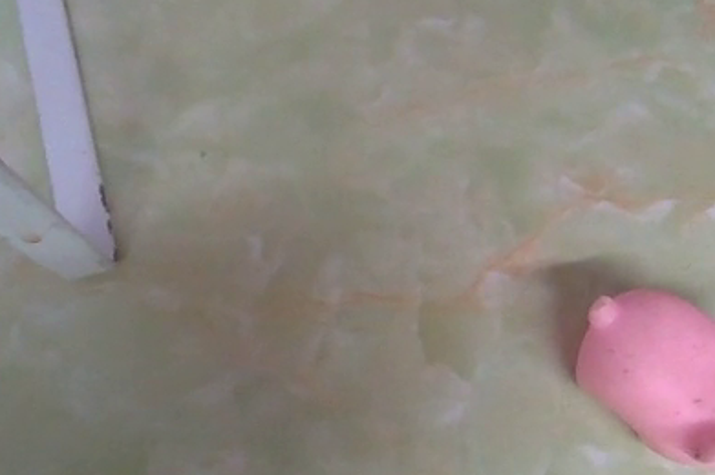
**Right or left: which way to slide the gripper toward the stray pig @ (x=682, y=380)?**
Right.

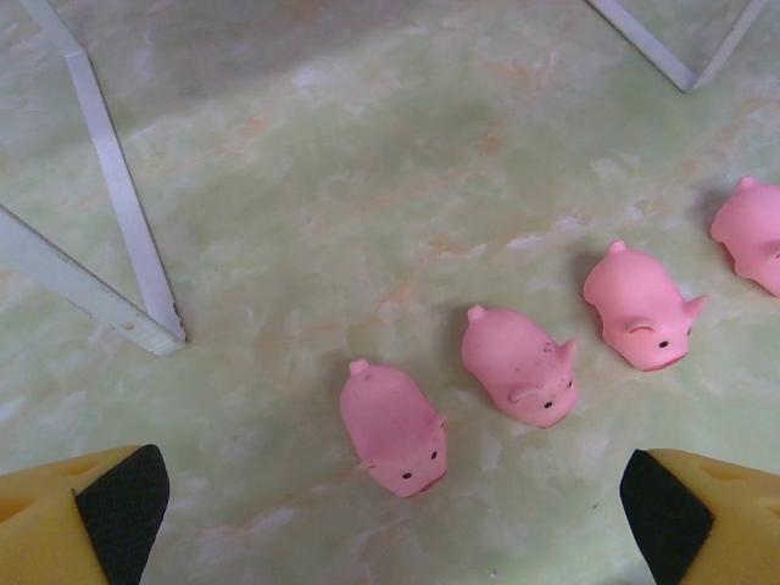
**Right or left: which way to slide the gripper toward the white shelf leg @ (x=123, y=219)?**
Left.

